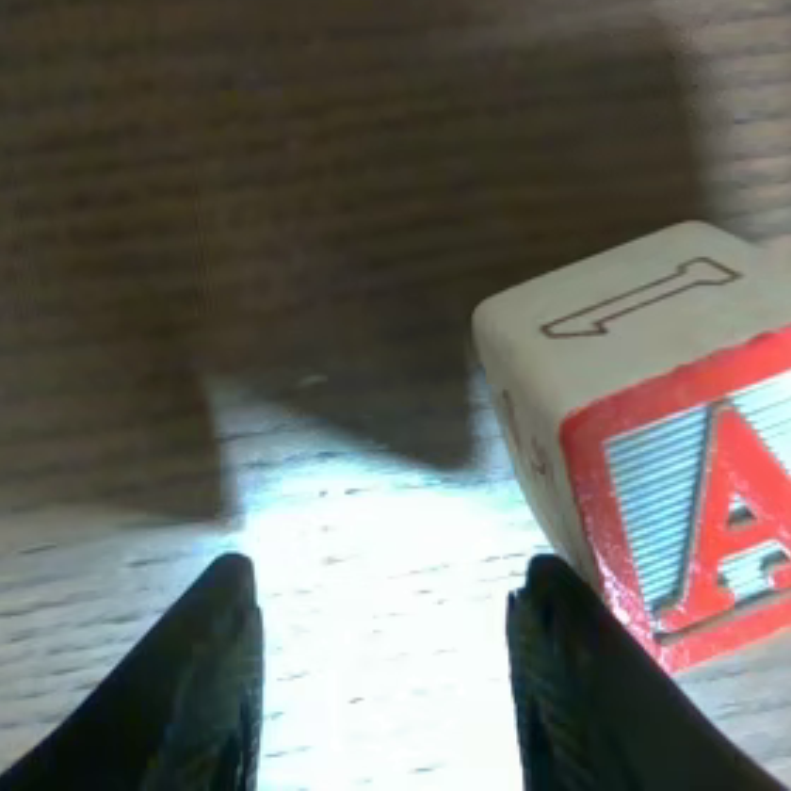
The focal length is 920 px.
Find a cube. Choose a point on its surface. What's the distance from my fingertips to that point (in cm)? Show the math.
Where the fingertips would meet: pixel (371, 609), depth ≈ 9.5 cm
Cube: pixel (690, 371), depth ≈ 7.6 cm
Ahead = object depth − fingertip depth = 7.6 − 9.5 = -1.9 cm
Right of the fingertips ≈ 2.7 cm
Down from the fingertips ≈ -2.6 cm
Straight-line distance = √(ahead² + right² + down²) = √((-1.9)² + 2.7² + (-2.6)²) = 4.2 cm
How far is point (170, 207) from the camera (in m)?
0.10
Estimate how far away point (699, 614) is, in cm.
8.2
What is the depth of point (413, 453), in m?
0.11
